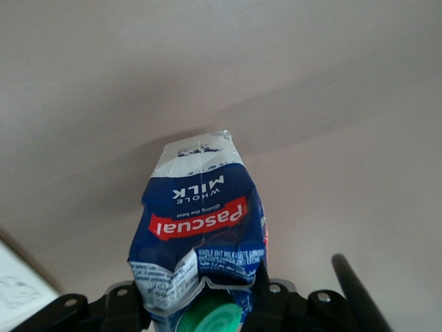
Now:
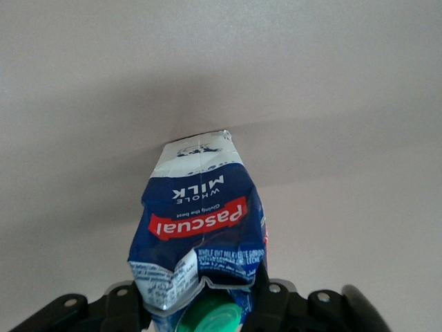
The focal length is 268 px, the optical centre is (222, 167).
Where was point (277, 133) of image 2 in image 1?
[343, 95]
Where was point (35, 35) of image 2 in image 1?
[160, 47]
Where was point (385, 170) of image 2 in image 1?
[429, 113]
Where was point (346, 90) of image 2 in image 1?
[395, 52]
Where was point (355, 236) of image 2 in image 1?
[408, 172]
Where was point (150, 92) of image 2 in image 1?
[246, 77]
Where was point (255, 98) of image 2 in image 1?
[325, 70]
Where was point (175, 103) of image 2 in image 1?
[264, 83]
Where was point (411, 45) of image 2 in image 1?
out of view
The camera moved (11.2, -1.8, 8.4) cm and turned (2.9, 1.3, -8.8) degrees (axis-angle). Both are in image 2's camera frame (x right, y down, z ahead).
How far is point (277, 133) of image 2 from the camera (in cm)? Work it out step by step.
Same point in image 1: (343, 95)
Lens distortion: small
Corrected for the turn = (343, 95) rotated by (-2.9, -1.3, 8.8) degrees = (343, 128)
Parallax in x = 343 - 277 = 66 px
Pixels from centre = 343 - 222 = 121 px
Depth = (focal length · move right - pixels from centre · move ahead) / parallax = (268 · 11.2 - 121 · 8.4) / 66 = (3001.6 - 1016.4) / 66 = 1985.2 / 66 = 30.1 cm
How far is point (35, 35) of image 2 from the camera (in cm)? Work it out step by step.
Same point in image 1: (160, 47)
Lens distortion: small
Corrected for the turn = (160, 47) rotated by (-2.9, -1.3, 8.8) degrees = (173, 54)
Parallax in x = 173 - 35 = 138 px
Pixels from centre = 173 - 222 = -49 px
Depth = (focal length · move right - pixels from centre · move ahead) / parallax = (268 · 11.2 - (-49) · 8.4) / 138 = (3001.6 - (-411.6)) / 138 = 3413.2 / 138 = 24.7 cm
